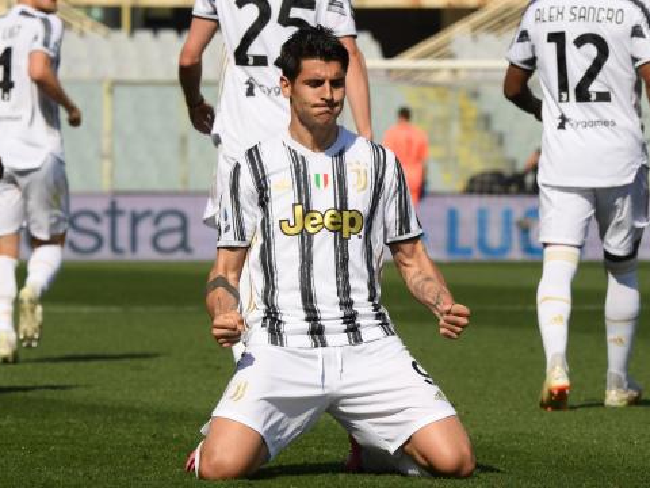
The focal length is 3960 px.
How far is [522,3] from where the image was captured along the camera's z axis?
68.2 m

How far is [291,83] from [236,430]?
1082 mm

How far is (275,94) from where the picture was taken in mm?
15195

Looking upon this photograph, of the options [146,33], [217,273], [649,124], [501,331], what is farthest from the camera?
[146,33]

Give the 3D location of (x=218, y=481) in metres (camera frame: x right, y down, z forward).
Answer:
(-0.32, 0.72, 12.06)

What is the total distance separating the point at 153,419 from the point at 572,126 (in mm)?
2396

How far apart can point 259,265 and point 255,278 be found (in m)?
0.11

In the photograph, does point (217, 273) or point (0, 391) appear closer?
point (217, 273)

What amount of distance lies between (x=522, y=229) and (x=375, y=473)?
36637 mm

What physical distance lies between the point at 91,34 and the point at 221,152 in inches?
1927

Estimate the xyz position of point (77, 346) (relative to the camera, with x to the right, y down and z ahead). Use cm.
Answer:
(-151, 62, 2416)

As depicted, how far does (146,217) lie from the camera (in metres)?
49.0

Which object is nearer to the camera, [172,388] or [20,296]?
[172,388]

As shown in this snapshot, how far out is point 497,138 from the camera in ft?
178

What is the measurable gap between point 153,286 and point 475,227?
40.9ft

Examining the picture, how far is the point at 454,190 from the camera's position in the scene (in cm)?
5369

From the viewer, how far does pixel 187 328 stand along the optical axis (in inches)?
1067

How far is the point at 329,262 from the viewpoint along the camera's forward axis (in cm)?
1235

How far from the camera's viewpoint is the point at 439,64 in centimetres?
5378

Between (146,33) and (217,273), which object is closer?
(217,273)

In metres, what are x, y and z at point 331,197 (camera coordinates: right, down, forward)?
(0.02, -0.15, 12.35)

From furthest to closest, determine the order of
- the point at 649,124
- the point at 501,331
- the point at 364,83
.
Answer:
1. the point at 649,124
2. the point at 501,331
3. the point at 364,83

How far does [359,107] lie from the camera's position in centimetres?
1509
